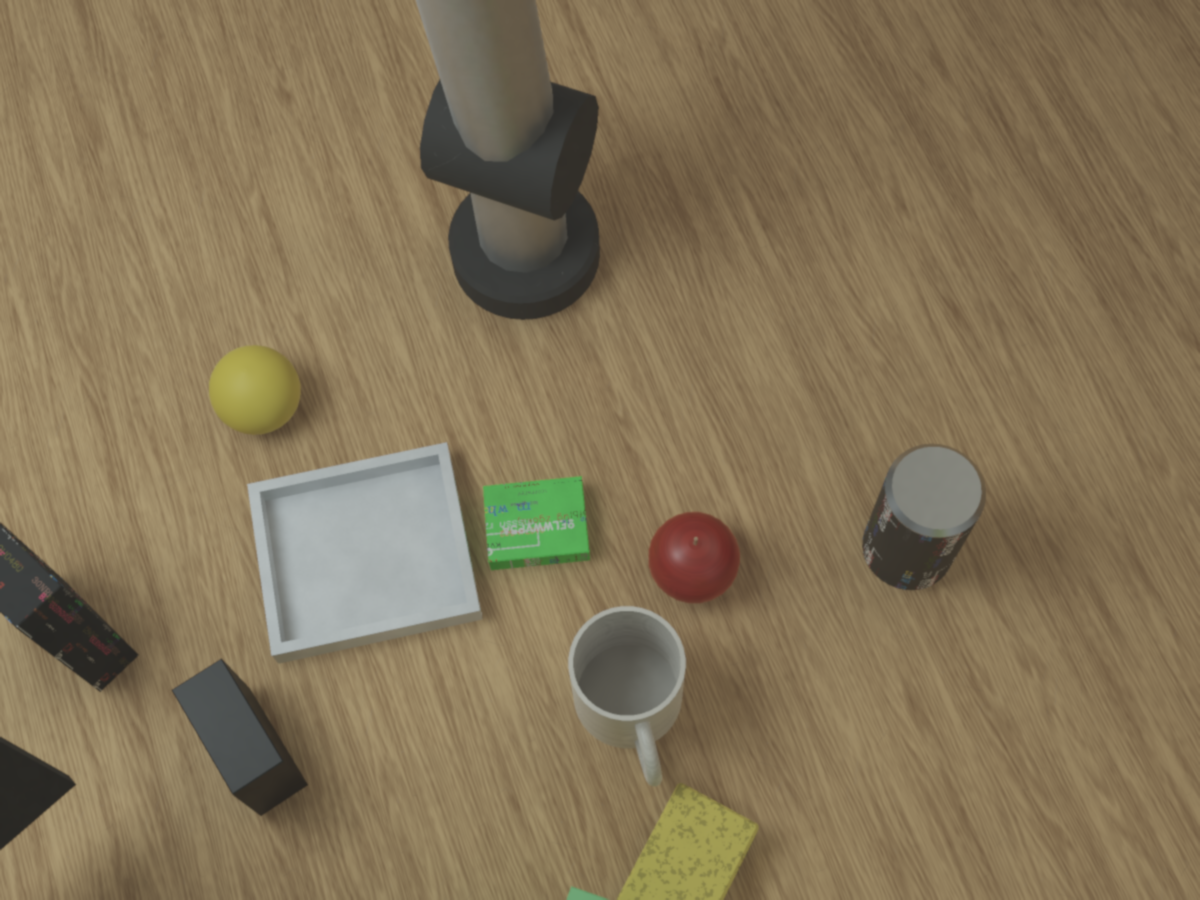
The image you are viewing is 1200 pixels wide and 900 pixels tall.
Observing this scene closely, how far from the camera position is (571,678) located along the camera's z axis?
100.9 cm

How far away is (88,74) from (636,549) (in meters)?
0.62

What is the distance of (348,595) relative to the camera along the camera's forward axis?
1.12 meters

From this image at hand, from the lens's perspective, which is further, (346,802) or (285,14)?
(285,14)

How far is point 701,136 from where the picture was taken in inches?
49.99

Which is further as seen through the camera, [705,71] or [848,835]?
[705,71]

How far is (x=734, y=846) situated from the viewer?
1.02 m

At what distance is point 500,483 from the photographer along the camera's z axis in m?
1.16

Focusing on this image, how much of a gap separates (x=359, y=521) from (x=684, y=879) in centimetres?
35.0

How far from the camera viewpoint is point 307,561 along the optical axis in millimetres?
1133

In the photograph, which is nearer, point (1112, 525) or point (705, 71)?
point (1112, 525)

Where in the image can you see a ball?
(254, 389)

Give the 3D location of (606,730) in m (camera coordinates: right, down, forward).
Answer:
(0.004, 0.187, 1.038)

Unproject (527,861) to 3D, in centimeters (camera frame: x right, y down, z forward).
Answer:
(-4.9, 27.8, 105.0)

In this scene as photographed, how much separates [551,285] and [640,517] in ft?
0.62

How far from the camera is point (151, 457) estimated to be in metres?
1.17

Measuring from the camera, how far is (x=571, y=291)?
1189 millimetres

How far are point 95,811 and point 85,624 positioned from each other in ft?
0.47
